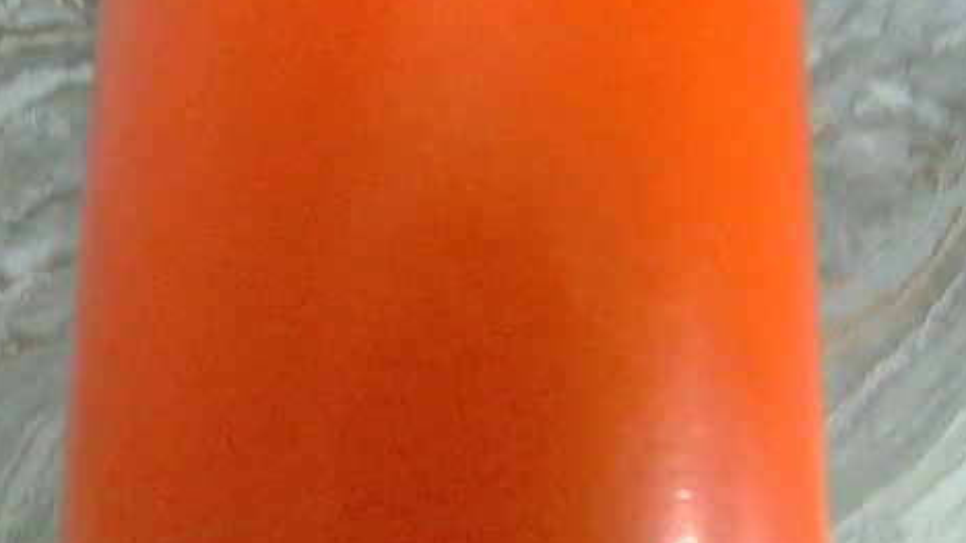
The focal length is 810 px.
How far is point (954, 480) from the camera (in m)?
0.148
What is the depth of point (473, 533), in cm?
4.6
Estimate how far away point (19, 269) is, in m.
0.207
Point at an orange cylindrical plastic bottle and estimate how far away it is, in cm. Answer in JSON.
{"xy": [446, 517], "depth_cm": 4.6}
